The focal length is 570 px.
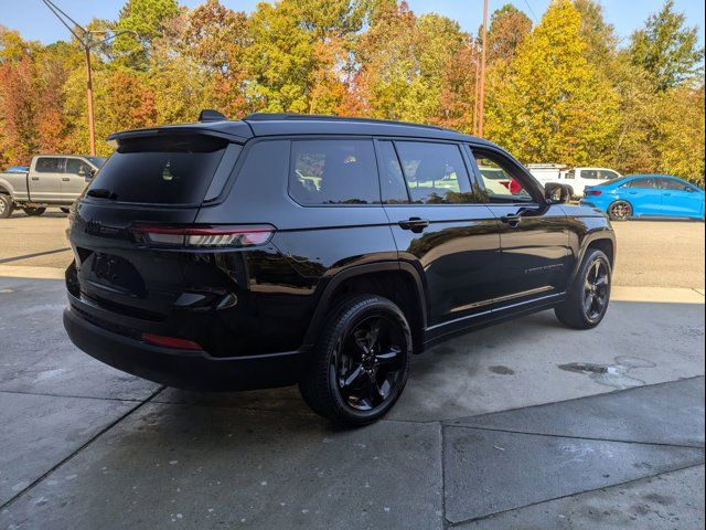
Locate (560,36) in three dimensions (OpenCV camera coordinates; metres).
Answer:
(9.82, -10.76, 26.73)

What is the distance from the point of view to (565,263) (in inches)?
201

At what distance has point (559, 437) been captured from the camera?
10.9 ft

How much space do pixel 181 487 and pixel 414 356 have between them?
2.54 m

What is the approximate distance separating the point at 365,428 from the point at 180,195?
69.1 inches

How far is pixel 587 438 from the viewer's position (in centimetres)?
329

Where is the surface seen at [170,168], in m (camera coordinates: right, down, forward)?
(-0.99, -0.52, 3.07)

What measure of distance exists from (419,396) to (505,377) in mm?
808

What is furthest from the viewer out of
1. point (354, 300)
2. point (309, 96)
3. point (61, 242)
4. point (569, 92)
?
point (309, 96)

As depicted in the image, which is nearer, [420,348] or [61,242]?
[420,348]

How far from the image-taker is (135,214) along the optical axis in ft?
9.69

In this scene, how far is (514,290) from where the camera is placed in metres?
4.59

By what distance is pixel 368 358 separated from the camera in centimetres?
352

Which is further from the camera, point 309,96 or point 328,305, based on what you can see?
point 309,96

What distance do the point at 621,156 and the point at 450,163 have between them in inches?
1125

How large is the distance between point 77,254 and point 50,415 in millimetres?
1056

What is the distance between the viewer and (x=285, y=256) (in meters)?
2.90

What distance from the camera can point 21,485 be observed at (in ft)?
9.17

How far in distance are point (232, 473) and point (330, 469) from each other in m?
0.51

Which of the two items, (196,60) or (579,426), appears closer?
(579,426)

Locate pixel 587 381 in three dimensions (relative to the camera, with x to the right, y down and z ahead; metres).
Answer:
(1.75, 0.87, 4.23)

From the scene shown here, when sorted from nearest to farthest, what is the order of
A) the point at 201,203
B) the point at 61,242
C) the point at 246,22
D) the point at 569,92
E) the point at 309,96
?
the point at 201,203
the point at 61,242
the point at 569,92
the point at 309,96
the point at 246,22

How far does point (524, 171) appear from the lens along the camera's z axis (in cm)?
482
